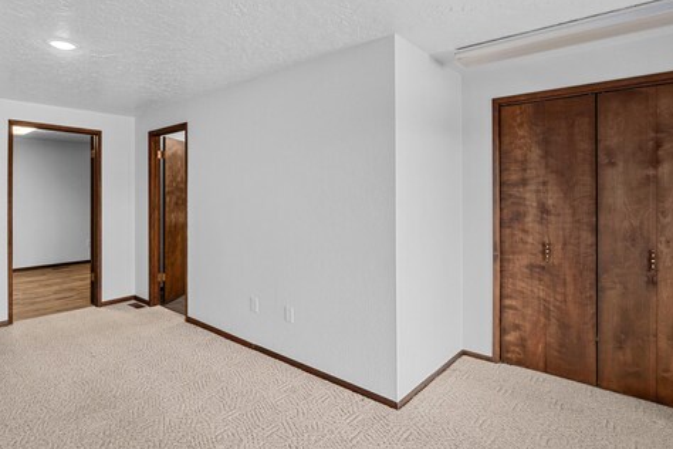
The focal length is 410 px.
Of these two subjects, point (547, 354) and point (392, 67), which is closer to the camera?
point (392, 67)

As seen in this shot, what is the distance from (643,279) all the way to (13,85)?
510 cm

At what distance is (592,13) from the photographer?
2369mm

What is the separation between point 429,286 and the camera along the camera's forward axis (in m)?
3.04

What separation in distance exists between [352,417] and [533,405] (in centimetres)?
114

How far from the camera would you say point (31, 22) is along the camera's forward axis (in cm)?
209

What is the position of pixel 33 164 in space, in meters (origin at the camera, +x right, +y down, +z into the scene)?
(-5.34, -1.06, 6.69)

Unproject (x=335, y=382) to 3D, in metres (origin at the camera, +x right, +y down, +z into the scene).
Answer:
(-0.02, 1.08, 2.95)

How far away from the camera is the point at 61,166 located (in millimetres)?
7049

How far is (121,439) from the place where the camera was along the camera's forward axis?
2214 mm

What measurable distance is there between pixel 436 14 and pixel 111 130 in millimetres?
4043

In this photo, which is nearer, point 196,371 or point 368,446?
point 368,446

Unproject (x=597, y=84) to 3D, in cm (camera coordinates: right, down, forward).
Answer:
(173, -95, 290)

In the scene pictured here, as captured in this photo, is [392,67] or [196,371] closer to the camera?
[392,67]

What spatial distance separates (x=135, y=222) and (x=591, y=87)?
4775 millimetres

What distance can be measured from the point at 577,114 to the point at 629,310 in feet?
4.41

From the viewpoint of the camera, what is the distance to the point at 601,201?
9.76ft

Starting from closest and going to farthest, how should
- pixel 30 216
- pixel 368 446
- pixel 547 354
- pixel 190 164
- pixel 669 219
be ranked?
pixel 368 446 < pixel 669 219 < pixel 547 354 < pixel 190 164 < pixel 30 216

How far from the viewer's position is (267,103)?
328cm

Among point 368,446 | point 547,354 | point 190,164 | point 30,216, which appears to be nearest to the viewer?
point 368,446

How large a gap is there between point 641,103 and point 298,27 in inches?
88.1

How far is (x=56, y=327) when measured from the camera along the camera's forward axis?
12.9 ft

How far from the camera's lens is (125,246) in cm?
490
